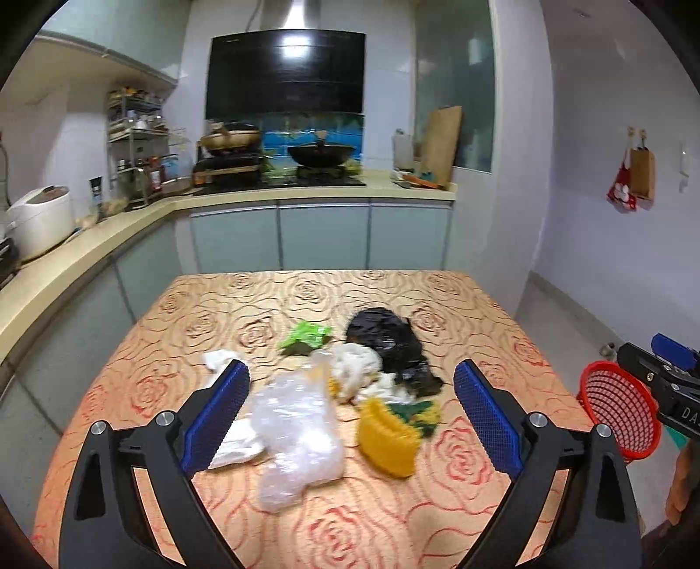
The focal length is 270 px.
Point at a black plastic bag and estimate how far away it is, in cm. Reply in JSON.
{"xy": [377, 328], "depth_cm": 29.1}
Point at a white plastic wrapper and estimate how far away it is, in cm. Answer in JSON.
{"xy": [292, 412], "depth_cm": 18.7}
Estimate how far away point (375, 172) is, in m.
1.473
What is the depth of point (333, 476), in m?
0.169
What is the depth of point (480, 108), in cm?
78.5
